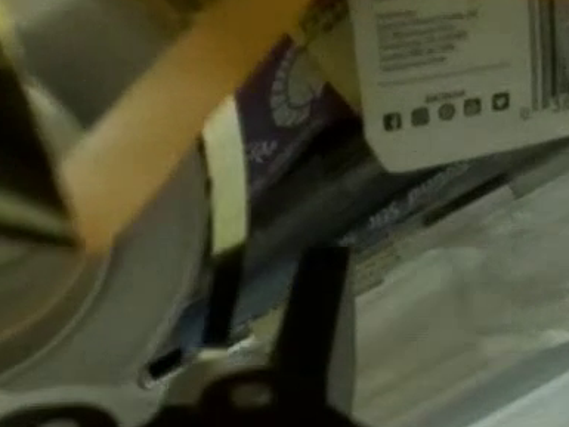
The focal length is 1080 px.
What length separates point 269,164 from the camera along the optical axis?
200 mm

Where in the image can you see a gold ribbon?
(232, 30)

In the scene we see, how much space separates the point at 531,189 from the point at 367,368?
0.049m

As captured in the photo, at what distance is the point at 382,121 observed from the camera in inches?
7.09

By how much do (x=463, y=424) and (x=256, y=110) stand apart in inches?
3.03

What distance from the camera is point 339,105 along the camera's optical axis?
207 mm

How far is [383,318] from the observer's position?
22.2 centimetres

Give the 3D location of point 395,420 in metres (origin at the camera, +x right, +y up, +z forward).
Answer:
(0.022, -0.041, 0.217)

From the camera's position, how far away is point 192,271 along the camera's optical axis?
166 mm

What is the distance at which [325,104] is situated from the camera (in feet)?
0.670

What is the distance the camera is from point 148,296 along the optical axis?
16.7 centimetres

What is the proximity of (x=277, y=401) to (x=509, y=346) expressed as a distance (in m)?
0.109

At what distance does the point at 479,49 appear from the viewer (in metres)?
0.180

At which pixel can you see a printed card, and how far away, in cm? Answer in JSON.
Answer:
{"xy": [442, 53], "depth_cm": 17.8}

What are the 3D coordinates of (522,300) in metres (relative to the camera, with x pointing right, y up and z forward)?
(0.048, -0.018, 0.215)

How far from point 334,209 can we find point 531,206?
0.041 meters
